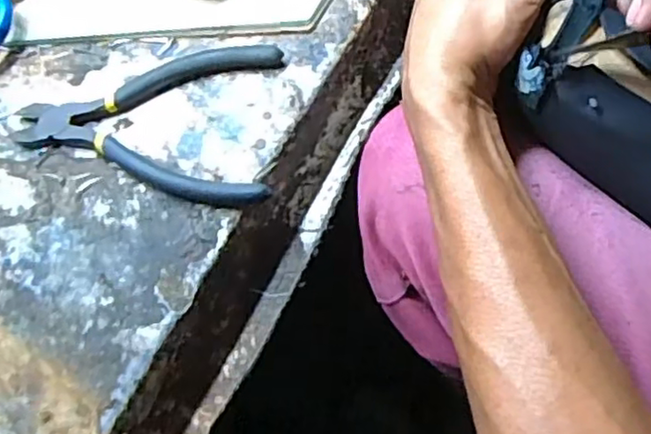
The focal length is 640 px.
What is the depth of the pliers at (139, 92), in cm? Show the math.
Opposite edges: (15, 141), (284, 56)
Actual size parallel to the image plane ≈ 15.7 cm
Size in pixels = √((284 − 15)² + (141 − 56)²) = 282 px
Depth = focal length × actual size ÷ size in pixels = 640 × 15.7 ÷ 282 = 35.6 cm
